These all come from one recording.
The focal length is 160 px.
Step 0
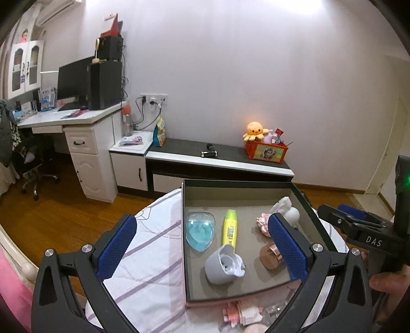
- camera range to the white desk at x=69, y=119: 29 inches
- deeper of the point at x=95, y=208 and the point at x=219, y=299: The point at x=95, y=208
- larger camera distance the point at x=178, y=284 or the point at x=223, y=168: The point at x=223, y=168
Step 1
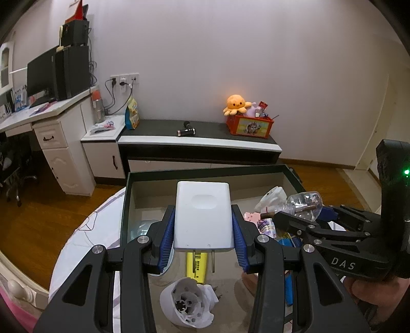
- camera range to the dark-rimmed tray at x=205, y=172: 10 inches
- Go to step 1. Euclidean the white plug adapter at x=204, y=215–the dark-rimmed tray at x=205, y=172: 6 inches
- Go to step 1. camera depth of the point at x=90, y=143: 34 inches
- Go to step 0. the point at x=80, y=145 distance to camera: 33 inches
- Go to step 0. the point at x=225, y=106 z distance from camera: 49 inches
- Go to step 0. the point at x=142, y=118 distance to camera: 51 inches
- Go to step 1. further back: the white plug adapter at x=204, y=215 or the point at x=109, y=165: The point at x=109, y=165
